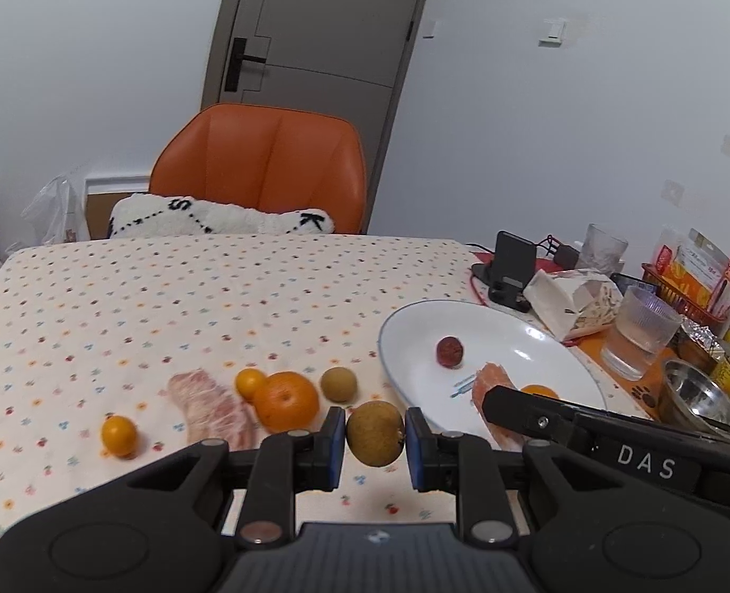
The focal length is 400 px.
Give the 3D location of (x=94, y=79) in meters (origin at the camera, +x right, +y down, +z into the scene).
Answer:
(-1.079, -0.887, 1.119)

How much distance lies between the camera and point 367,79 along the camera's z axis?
1608 millimetres

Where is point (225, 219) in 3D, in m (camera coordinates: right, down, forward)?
(-0.273, -0.152, 0.728)

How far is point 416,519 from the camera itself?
21.0 centimetres

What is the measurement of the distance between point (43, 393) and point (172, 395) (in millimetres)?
110

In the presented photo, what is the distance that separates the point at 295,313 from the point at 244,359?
8.7 centimetres

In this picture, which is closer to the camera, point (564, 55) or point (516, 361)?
point (516, 361)

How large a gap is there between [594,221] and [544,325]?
0.60 m

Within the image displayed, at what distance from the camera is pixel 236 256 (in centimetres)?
46.5

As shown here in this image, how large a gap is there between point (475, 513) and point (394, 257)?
50.3 cm

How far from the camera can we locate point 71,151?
1.22m

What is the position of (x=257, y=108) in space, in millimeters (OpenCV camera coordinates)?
(-249, -438, 816)

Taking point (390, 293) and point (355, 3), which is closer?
point (390, 293)

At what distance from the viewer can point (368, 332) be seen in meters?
0.38

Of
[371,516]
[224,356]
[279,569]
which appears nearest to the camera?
[279,569]

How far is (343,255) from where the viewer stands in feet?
1.73

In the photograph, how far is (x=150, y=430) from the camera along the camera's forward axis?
22.2 cm

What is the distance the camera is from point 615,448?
10.0 cm

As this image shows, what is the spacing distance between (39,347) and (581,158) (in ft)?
3.84

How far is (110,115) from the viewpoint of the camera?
4.043 feet

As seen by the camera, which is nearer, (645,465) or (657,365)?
(645,465)

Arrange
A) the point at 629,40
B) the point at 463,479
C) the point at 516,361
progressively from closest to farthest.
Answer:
the point at 463,479 → the point at 516,361 → the point at 629,40

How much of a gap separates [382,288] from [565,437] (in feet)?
1.15
